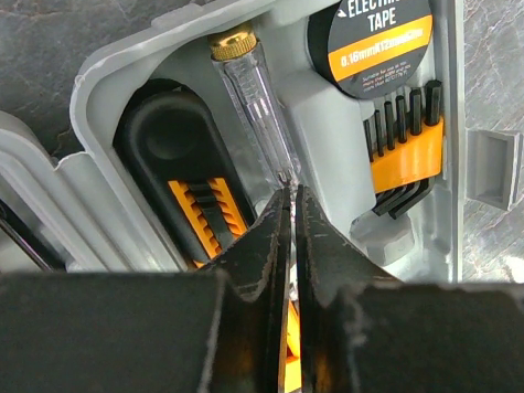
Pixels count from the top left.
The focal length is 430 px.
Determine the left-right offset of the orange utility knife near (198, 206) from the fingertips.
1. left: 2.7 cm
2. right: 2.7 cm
1

